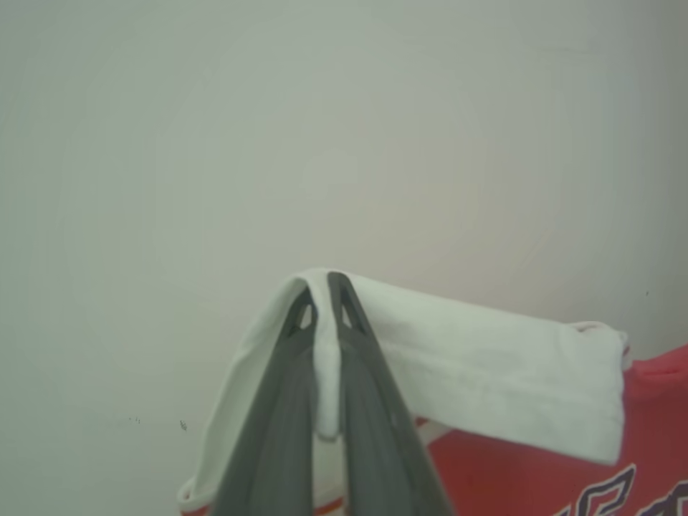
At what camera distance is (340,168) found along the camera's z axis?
0.893 ft

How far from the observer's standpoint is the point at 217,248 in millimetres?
239

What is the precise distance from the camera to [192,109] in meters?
0.229

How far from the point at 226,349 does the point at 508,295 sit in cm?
25.8

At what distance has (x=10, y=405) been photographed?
19.8 centimetres

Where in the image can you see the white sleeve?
(484, 372)

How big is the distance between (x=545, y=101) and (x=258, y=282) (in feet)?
1.074

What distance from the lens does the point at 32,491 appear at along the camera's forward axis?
0.678ft

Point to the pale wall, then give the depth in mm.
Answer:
(139,180), 216 mm

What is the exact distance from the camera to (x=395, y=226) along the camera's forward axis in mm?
291

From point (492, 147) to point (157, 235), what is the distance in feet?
0.962

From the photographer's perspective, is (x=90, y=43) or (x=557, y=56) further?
(x=557, y=56)

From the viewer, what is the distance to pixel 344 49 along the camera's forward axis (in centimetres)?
27.0

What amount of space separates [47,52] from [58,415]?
9.16 inches

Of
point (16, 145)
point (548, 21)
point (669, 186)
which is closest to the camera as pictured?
point (16, 145)

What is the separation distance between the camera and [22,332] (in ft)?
0.647

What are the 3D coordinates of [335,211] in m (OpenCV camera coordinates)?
(-0.007, -0.036, 0.270)

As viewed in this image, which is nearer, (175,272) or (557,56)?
(175,272)

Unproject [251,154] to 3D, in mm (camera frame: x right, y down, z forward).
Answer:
(-66, -75, 245)
